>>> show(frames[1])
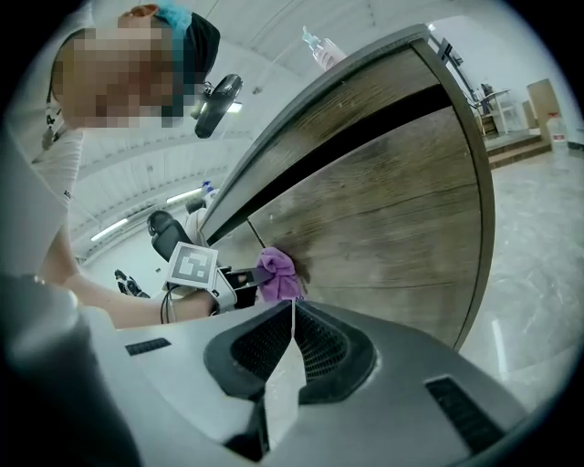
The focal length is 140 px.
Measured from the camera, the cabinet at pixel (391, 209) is 14.0cm away.
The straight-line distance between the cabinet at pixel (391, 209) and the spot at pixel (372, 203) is 2.4cm.
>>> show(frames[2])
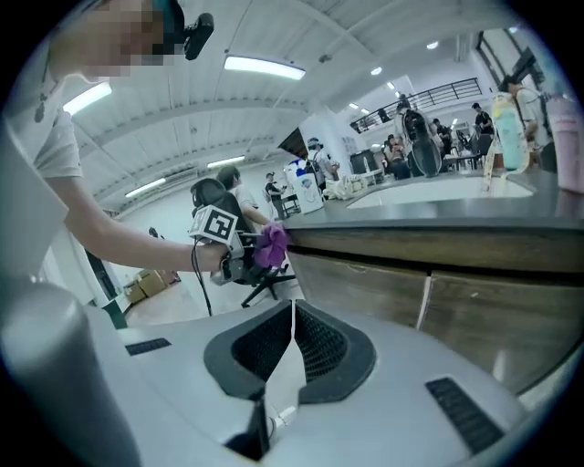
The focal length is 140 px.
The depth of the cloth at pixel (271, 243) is 38.1cm.
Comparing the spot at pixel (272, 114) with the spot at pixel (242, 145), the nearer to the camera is the spot at pixel (272, 114).
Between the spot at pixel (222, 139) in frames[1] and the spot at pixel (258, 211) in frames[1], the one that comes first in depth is the spot at pixel (258, 211) in frames[1].
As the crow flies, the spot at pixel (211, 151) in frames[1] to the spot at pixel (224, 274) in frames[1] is 395.1cm.
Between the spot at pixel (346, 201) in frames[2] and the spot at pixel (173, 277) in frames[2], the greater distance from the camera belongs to the spot at pixel (173, 277) in frames[2].
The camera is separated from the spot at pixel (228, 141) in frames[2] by 311.1cm.
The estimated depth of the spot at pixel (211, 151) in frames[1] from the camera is 290.3cm.
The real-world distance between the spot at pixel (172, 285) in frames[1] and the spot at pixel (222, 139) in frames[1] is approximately 347.5cm.
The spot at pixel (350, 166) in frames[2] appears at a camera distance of 282.4cm.
